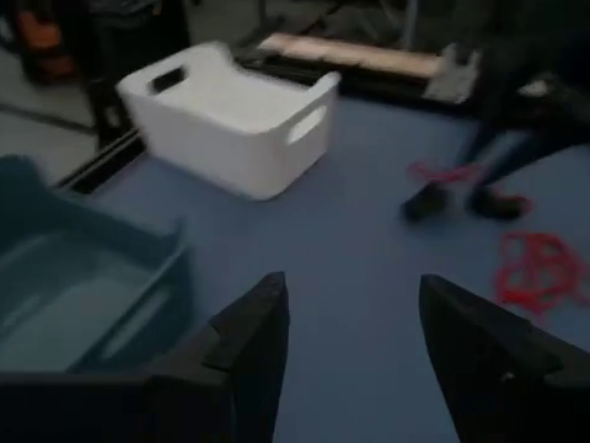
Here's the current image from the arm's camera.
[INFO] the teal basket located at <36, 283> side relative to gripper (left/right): Left.
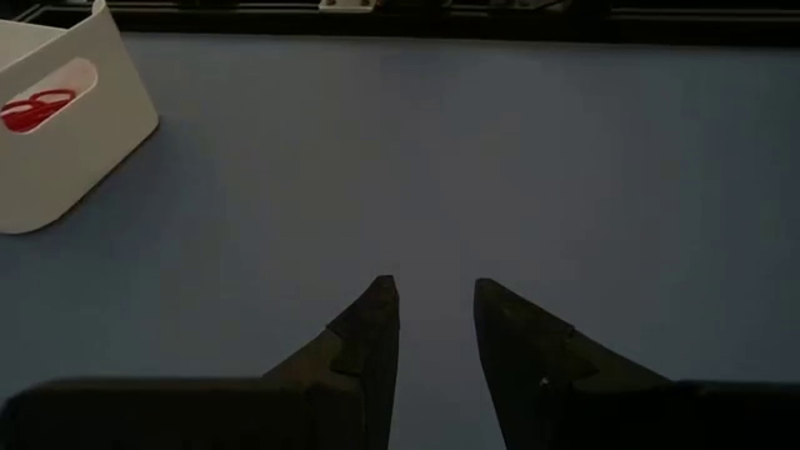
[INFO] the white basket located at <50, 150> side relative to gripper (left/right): Left.
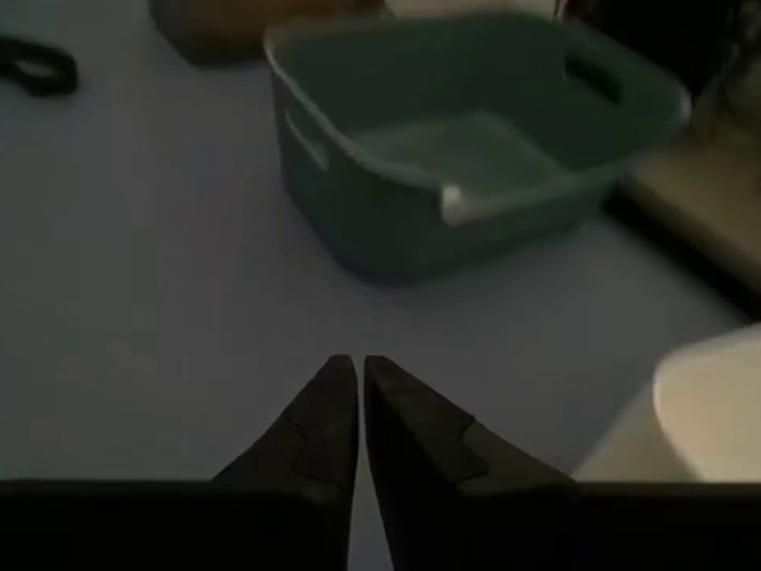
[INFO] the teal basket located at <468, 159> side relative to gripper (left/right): Right.
